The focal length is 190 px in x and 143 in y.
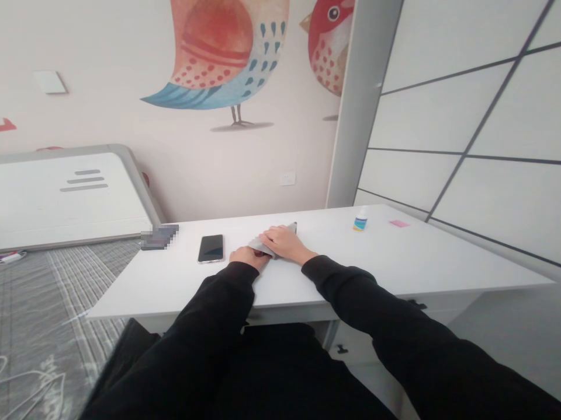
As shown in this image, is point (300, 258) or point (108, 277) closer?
point (300, 258)

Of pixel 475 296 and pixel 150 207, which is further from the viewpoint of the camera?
pixel 150 207

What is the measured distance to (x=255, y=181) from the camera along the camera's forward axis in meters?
1.05

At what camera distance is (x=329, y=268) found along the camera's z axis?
397 millimetres

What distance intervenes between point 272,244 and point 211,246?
0.661 ft

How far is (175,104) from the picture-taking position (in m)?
0.72

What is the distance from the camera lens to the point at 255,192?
1.09 meters

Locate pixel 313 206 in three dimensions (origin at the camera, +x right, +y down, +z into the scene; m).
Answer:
(0.196, -0.024, 1.254)

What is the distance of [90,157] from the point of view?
62.7cm

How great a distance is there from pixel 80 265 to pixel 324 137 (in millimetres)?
1405

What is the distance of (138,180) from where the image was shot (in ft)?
2.39

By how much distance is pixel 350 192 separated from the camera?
106.6 cm

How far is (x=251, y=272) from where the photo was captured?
39.4 cm

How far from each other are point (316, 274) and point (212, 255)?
271 millimetres

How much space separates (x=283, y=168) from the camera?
1.06 meters

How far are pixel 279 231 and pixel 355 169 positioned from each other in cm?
72.0

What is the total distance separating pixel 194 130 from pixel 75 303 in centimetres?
100.7

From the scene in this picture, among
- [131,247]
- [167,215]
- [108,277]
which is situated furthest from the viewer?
[167,215]

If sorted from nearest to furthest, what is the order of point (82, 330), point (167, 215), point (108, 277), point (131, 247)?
point (82, 330)
point (108, 277)
point (131, 247)
point (167, 215)

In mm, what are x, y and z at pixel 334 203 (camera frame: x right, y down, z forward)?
(296, -48, 1161)

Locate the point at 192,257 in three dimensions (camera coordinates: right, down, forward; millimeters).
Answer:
(-241, 178, 471)

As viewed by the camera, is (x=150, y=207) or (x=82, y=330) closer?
(x=82, y=330)

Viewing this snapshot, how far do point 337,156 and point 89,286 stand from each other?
4.264 feet
